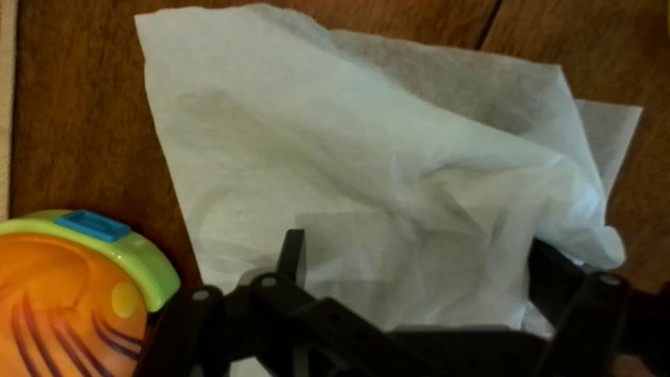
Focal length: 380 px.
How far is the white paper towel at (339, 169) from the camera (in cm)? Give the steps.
Physical span ≈ 17.7 cm
Edges: (157, 132), (604, 225)
Span in the image = sqrt((604 - 157)^2 + (225 - 132)^2) = 457 px
Distance from the camera = focal length * physical span / span in the image = 380 * 17.7 / 457 = 14.7 cm
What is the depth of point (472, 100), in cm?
14.7
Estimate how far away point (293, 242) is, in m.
0.142
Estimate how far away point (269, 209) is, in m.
0.160
